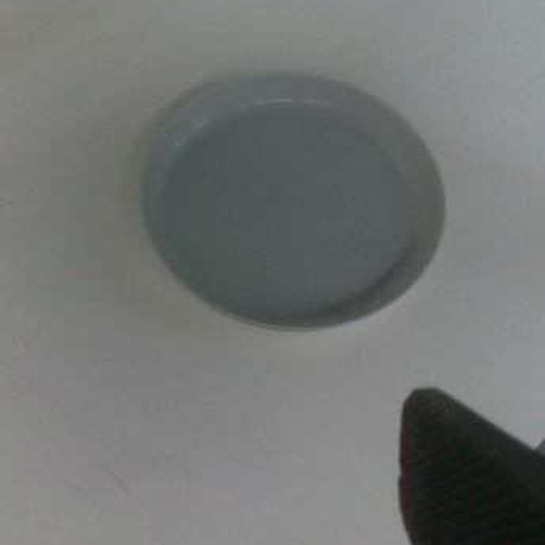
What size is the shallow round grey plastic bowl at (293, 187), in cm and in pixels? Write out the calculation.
Real size ≈ 18.0 cm
Edges: (143, 201), (442, 201)
Apparent size = 442 - 143 = 299 px
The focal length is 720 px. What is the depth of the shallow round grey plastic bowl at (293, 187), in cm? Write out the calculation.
Depth = focal length * real size / apparent size = 720 * 18.0 / 299 = 43.3 cm
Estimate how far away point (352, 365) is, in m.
0.406
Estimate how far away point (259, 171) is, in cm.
46.2
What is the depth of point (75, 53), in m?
0.523
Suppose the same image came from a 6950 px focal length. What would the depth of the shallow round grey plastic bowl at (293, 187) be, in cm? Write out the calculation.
Depth = focal length * real size / apparent size = 6950 * 18.0 / 299 = 418.4 cm
